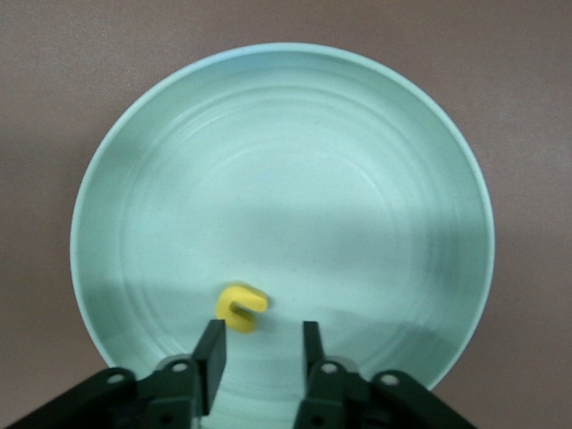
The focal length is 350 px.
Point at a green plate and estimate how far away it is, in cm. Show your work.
Position in the image: (357, 161)
Opposite edges: (75, 290), (482, 178)
Apparent size = sqrt((482 - 75)^2 + (290 - 178)^2) = 422 px
True size ≈ 19.4 cm
Depth = focal length * true size / apparent size = 350 * 19.4 / 422 = 16.1 cm
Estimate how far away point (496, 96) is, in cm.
17.8
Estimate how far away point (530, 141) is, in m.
0.183
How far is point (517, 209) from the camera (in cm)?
18.9
